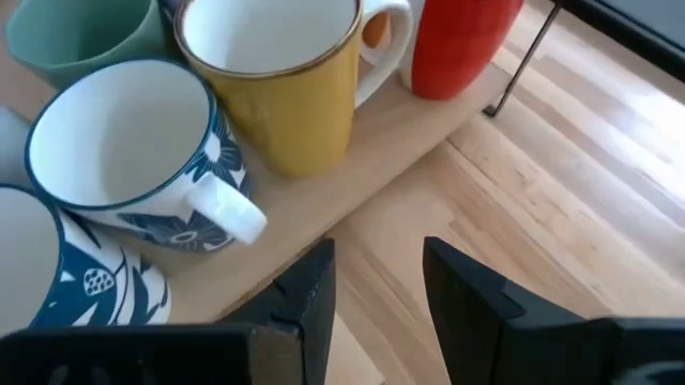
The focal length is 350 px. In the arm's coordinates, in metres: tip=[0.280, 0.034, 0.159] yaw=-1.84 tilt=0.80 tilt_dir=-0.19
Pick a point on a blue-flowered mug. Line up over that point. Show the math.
Blue-flowered mug: at (118, 150)
Spot straight below the gripper: (380, 314)
Gap right in the picture ≈ -0.131 m
Gap up in the picture ≈ 0.064 m
Picture right, in the arm's axes = (cos(yaw), sin(yaw)) = (cos(-1.84), sin(-1.84)) = (-0.266, -0.964)
Picture up, in the arm's axes = (-sin(yaw), cos(yaw)) = (0.964, -0.266)
Move = gap right × picture right + gap up × picture up = -0.131 × (-0.266, -0.964) + 0.064 × (0.964, -0.266) = (0.097, 0.109) m
Target = tip + move = (0.280, 0.034) + (0.097, 0.109) = (0.377, 0.143) m
Length of the move = √(0.097² + 0.109²) = 0.146 m
Lined up before moving (within 0.02 m)? 0.146 ≥ 0.02, so no
